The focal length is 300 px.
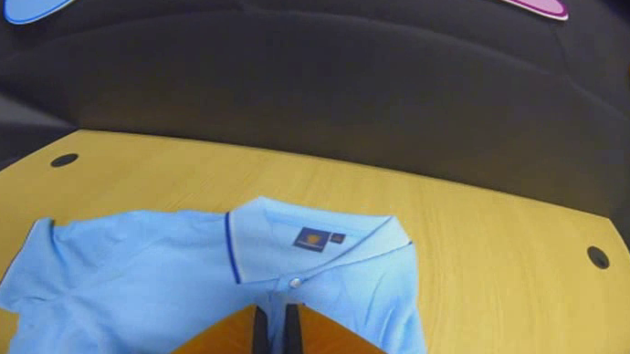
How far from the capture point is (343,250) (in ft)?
0.85

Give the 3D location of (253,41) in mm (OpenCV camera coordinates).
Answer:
(-61, -168, 279)

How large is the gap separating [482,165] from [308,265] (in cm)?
28.2

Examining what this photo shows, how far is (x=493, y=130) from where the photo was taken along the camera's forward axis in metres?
0.30

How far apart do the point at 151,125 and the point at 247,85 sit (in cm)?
20.8

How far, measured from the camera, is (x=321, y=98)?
1.080 ft

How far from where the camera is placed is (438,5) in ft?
0.70

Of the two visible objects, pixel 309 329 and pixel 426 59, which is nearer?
pixel 309 329

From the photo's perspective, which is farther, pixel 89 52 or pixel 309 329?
pixel 89 52

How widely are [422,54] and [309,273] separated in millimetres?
259

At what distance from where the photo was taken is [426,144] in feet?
1.15

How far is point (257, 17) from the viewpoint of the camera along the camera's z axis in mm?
255

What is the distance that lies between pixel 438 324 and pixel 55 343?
315 mm

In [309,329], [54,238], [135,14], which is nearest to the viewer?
[309,329]

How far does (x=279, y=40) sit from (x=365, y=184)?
222 mm

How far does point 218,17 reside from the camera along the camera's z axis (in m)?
0.26

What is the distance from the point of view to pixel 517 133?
0.30m

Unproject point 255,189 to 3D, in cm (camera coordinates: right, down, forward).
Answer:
(-7.1, 1.6, 34.0)

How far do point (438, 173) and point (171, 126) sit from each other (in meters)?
0.41

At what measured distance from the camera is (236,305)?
19.4cm

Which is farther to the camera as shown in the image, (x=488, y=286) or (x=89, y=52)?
(x=89, y=52)

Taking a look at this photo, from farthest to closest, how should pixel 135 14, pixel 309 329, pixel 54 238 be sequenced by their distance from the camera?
pixel 135 14 > pixel 54 238 > pixel 309 329

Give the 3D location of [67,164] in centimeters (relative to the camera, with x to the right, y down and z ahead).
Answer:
(-40.2, -3.1, 35.0)
